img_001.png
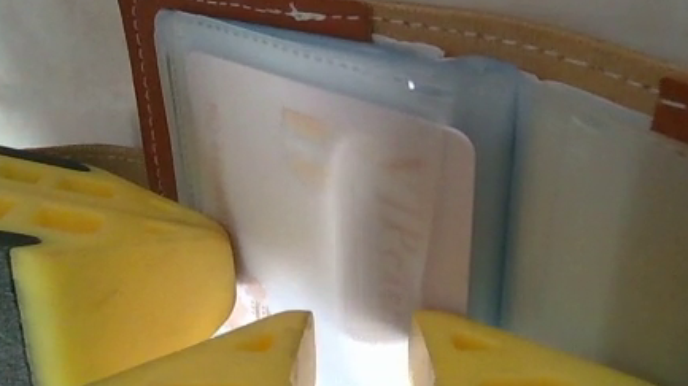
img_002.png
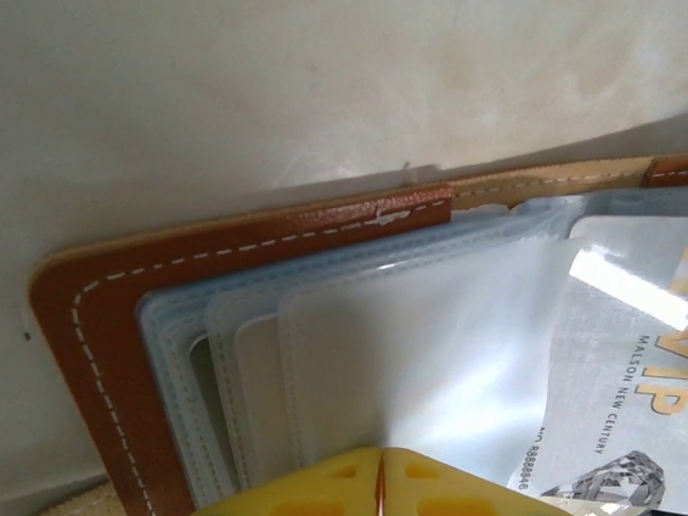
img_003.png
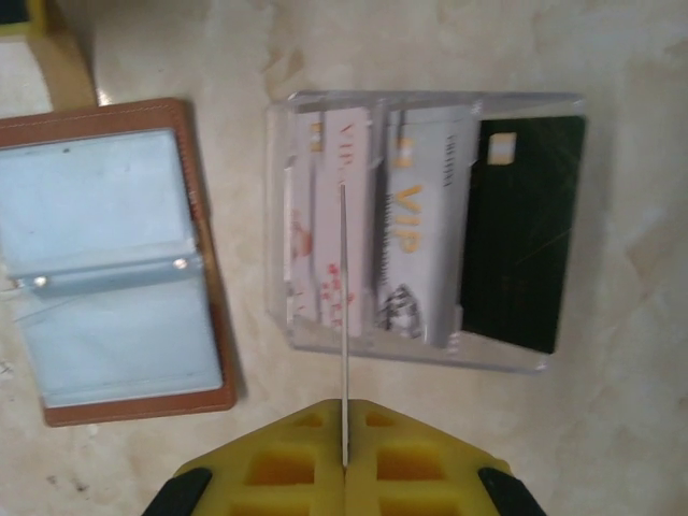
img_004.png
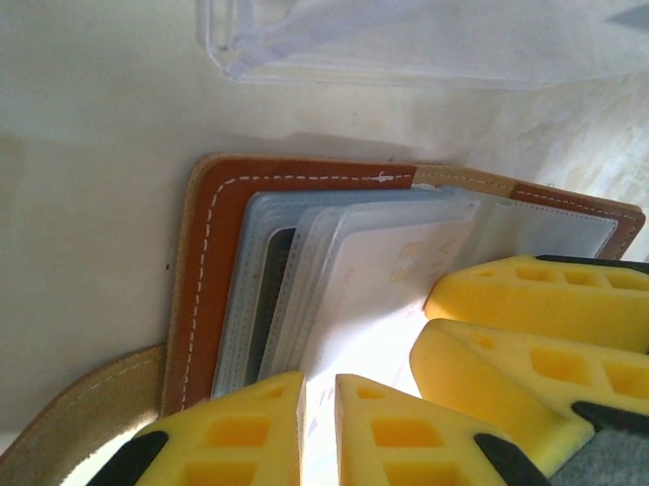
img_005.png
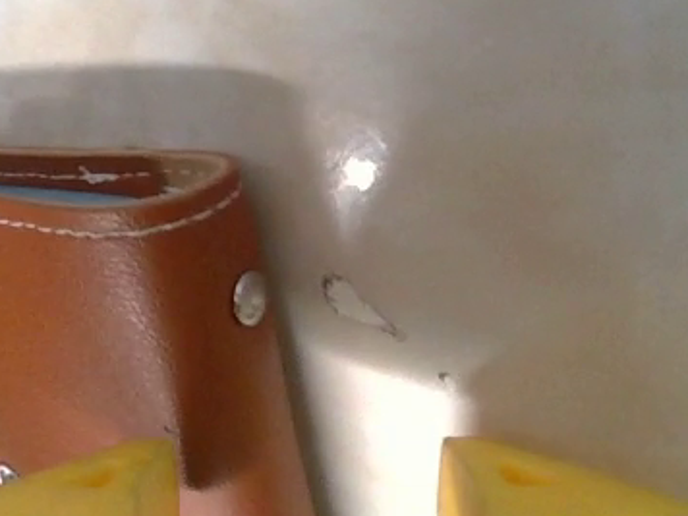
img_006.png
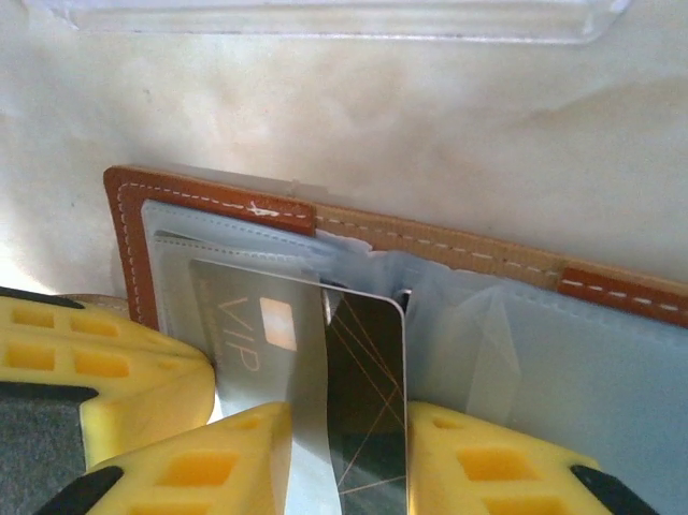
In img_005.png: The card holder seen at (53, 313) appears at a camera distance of 0.10 m.
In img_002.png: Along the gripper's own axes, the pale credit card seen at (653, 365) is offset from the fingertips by 0.06 m to the right, 0.01 m up and 0.02 m forward.
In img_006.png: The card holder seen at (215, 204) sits 0.06 m from the gripper's fingertips.
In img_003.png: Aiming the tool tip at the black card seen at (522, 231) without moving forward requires 0.07 m to the right and 0.02 m up.
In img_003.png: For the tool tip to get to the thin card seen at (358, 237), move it 0.01 m to the right, 0.01 m up and 0.09 m forward.
